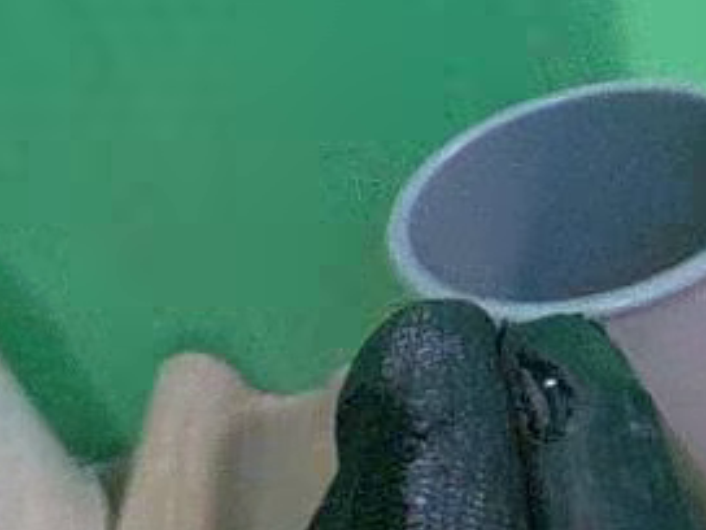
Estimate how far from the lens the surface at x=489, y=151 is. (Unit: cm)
25.6 cm
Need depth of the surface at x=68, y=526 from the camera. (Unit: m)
0.276 m
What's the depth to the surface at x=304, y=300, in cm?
30.7 cm
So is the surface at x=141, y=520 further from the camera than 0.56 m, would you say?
no
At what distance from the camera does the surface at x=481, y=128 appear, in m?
0.258 m
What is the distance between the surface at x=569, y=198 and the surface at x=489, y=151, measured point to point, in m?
0.023 m
